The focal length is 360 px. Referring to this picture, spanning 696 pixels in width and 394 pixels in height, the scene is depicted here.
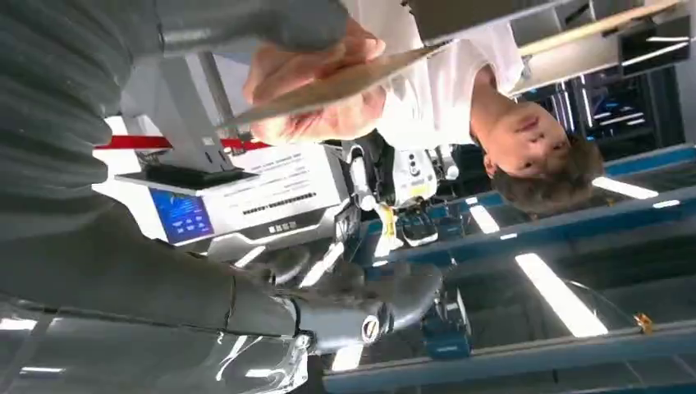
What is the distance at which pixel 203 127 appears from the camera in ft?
4.540

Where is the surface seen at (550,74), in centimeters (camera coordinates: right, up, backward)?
(151.5, 94.4, -264.7)

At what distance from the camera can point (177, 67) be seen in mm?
1353

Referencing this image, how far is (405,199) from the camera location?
2032mm

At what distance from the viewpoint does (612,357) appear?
2.055 m

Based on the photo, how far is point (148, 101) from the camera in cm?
129.1

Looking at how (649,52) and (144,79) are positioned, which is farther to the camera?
(649,52)

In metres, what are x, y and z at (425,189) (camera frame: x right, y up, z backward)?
(0.440, 0.061, -2.037)

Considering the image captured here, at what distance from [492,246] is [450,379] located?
6.903 feet

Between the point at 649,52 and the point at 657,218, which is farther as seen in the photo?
the point at 657,218

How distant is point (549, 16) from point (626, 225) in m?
2.621

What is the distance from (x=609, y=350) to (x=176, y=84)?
8.647 ft

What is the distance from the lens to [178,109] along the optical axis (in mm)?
1287

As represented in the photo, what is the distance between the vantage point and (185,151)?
52.19 inches

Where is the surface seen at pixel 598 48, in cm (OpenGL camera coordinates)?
(181.6, 109.7, -255.2)

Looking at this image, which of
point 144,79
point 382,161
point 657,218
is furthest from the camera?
point 657,218

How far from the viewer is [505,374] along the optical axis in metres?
2.212

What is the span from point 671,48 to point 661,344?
194.7 centimetres

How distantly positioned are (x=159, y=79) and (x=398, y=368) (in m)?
2.170

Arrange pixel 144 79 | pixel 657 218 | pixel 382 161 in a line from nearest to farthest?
pixel 144 79, pixel 382 161, pixel 657 218

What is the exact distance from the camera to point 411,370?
234.4 cm

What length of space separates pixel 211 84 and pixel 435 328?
1.916m

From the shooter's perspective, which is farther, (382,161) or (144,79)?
(382,161)
